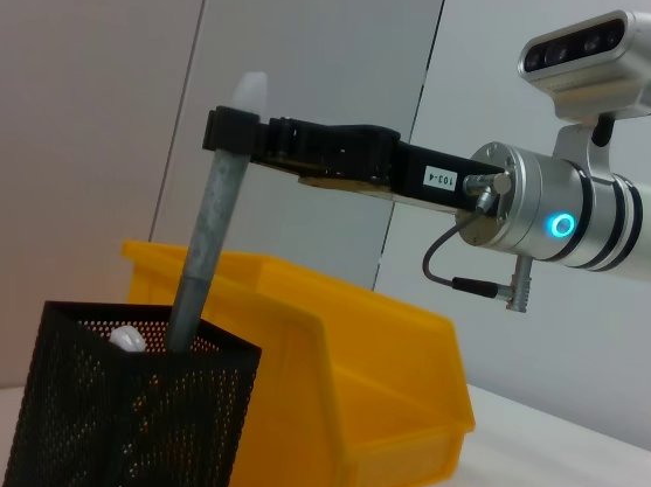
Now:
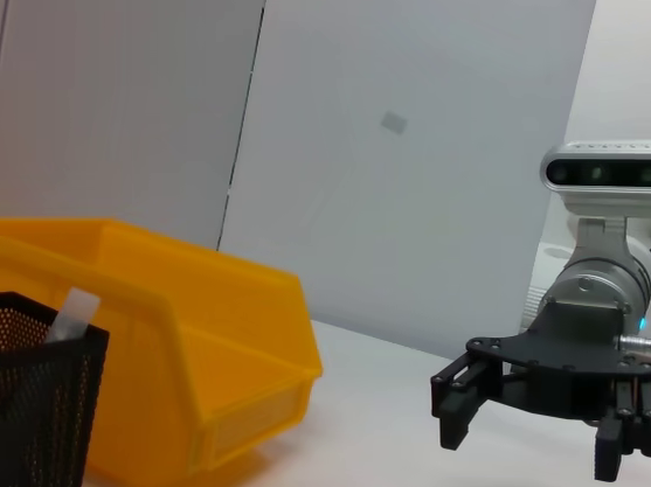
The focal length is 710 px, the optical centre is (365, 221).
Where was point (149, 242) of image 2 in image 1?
[305, 279]
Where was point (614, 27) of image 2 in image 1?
out of view
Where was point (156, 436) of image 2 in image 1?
[300, 468]
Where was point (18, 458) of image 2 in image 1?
[164, 466]
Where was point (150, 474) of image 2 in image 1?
out of view
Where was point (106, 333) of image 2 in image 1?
[259, 349]
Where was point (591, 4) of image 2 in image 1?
out of view
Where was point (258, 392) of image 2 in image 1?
[407, 437]
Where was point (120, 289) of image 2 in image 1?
[276, 312]
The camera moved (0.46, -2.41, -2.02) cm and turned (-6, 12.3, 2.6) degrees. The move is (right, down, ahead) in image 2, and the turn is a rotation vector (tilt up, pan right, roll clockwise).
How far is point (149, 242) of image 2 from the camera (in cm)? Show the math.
Match in image 1: (305, 279)
Lens distortion: small
Without the rotation = (305, 279) rotated by (6, -12.3, -2.6) degrees = (148, 211)
Disparity in y = 211 - 242 = -31 px
Pixels from centre = 211 - 221 = -10 px
Depth = (focal length * move down - pixels from centre * move ahead) / disparity = (710 * (-2.41) - (-10) * (-2.02)) / (-31) = (-1711.1 - 20.2) / (-31) = -1731.3 / (-31) = 55.8 cm
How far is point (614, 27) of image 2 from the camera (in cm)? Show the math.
Match in image 1: out of view, so can't triangulate
Depth by eye: about 245.5 cm
